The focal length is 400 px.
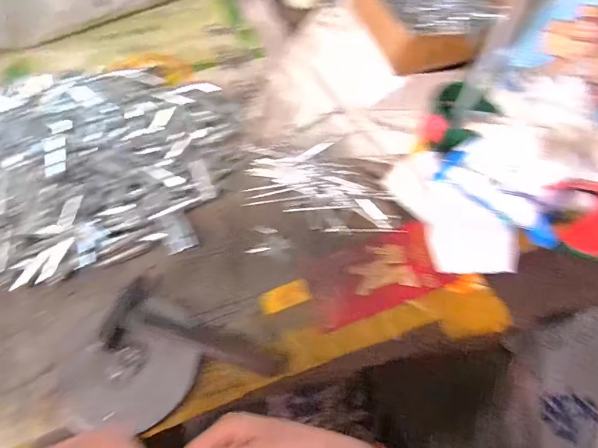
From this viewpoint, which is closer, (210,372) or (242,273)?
(210,372)

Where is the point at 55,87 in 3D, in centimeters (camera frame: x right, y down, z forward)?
(-30.5, -17.2, 51.7)

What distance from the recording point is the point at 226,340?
402 mm

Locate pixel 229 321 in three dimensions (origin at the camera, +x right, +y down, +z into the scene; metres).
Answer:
(-0.070, 0.100, 0.412)

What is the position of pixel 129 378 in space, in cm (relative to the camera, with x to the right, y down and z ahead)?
(-15.9, 14.6, 38.3)

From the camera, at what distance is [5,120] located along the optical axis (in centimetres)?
47.8

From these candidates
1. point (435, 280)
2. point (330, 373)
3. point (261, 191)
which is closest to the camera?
point (330, 373)

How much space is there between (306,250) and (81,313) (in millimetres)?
240

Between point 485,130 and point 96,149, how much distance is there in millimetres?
420

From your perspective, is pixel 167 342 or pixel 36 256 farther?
pixel 36 256

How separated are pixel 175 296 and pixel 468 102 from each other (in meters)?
0.36

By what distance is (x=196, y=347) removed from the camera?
397 millimetres

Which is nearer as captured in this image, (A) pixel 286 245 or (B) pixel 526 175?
(B) pixel 526 175

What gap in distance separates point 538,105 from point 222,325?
379 mm

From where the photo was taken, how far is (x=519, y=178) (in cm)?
34.3

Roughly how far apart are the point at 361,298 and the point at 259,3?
0.53 meters

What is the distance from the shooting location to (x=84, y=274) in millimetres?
441

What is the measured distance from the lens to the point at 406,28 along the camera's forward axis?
0.44 m

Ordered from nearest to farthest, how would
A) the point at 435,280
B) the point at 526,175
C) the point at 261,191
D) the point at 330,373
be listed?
1. the point at 526,175
2. the point at 330,373
3. the point at 435,280
4. the point at 261,191

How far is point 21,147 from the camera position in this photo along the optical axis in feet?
1.48

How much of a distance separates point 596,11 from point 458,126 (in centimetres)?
27.2

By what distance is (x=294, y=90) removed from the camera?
0.58m

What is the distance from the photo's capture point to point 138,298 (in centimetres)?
41.7
